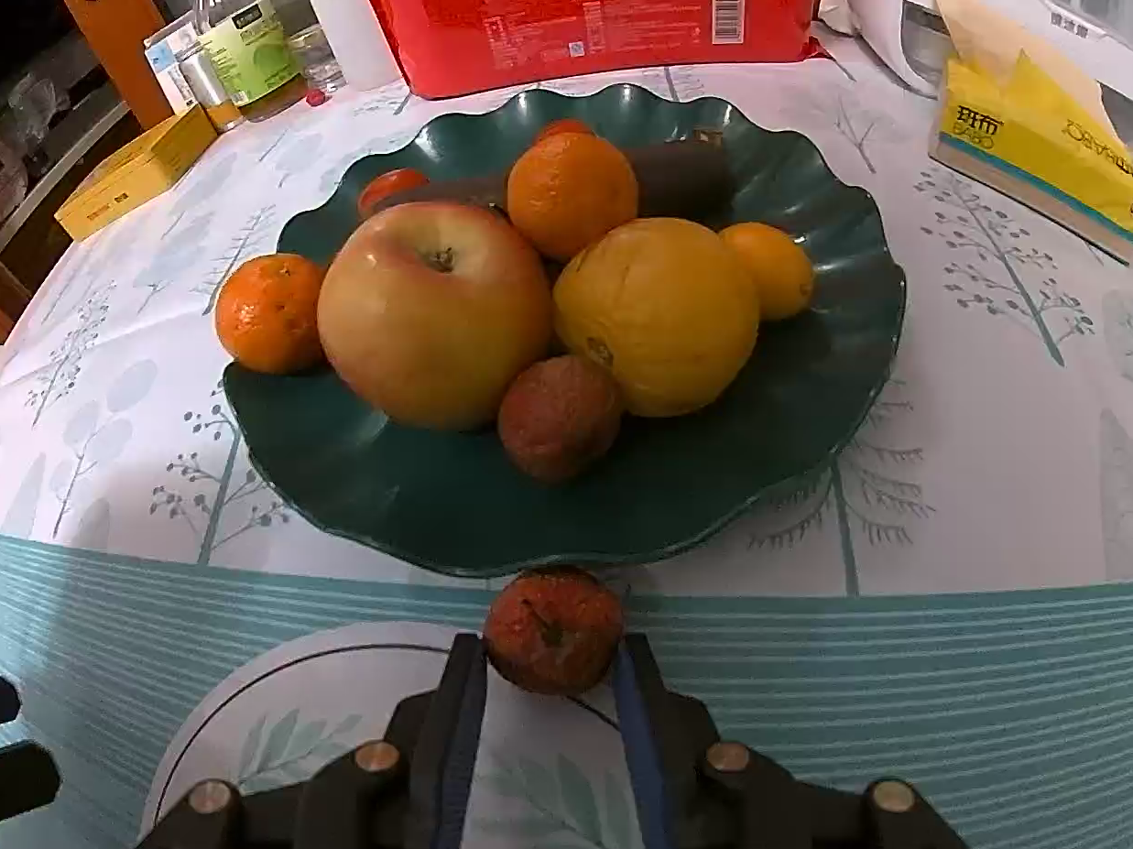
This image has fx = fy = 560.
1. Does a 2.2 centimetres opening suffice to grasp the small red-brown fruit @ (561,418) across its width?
No
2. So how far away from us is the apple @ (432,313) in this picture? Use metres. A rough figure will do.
0.12 metres
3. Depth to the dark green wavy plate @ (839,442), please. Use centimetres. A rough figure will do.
12 centimetres
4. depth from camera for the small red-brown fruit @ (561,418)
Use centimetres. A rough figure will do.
13 centimetres
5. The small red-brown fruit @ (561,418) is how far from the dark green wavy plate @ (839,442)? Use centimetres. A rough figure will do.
7 centimetres
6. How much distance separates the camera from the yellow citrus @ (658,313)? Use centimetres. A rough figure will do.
12 centimetres
